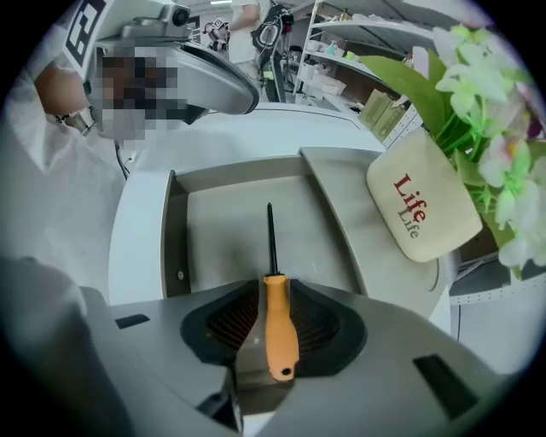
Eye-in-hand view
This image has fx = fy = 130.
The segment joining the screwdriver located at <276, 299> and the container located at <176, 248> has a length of 9.7 cm.
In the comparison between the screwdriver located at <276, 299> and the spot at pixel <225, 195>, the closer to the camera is the screwdriver located at <276, 299>.
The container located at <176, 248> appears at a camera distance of 9.5 cm.
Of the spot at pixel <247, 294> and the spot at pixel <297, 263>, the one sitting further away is the spot at pixel <297, 263>.
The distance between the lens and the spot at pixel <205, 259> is 11.3 cm.
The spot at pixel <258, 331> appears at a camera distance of 9.4 cm.
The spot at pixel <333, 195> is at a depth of 10.8 cm.
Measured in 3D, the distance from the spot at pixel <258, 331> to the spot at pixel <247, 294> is 4.8 cm.
